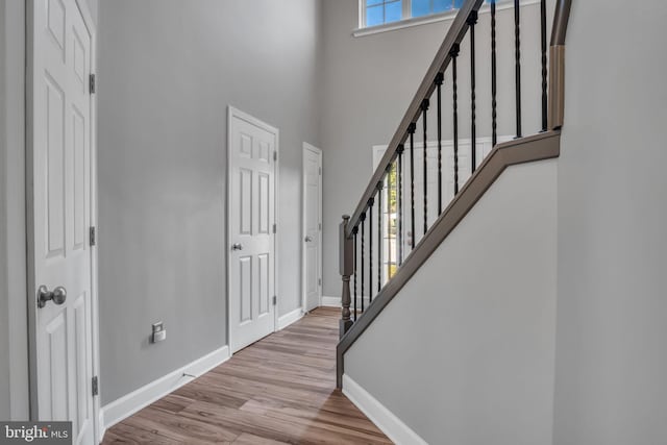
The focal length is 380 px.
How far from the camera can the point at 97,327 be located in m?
1.96

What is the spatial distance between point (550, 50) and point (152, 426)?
2.47m

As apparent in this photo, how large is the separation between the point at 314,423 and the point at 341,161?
3.47m

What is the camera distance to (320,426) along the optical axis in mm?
2086

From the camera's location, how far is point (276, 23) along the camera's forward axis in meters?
3.89

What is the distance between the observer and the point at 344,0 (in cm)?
502

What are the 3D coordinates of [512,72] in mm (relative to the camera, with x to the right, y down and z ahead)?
(1964, -1649, 4195)

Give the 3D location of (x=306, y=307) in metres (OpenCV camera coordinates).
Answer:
(-0.32, 1.04, 4.62)

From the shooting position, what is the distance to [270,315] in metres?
3.80

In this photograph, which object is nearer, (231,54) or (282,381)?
(282,381)

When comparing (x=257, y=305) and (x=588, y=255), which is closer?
(x=588, y=255)

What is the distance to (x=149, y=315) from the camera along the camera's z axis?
7.80 feet

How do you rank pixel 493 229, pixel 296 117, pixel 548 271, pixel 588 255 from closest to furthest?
pixel 588 255 → pixel 548 271 → pixel 493 229 → pixel 296 117

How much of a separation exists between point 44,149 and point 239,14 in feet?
8.62

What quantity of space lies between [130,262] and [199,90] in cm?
135

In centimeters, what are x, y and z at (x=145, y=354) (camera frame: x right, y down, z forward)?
(-115, 81, 234)

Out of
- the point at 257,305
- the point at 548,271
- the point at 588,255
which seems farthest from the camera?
the point at 257,305

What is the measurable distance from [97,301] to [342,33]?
4.41m

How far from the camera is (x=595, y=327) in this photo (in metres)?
0.89

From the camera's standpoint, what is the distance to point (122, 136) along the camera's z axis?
2172 millimetres

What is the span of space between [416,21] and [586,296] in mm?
4591

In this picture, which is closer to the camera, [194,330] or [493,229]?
[493,229]

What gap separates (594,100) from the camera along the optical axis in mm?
896
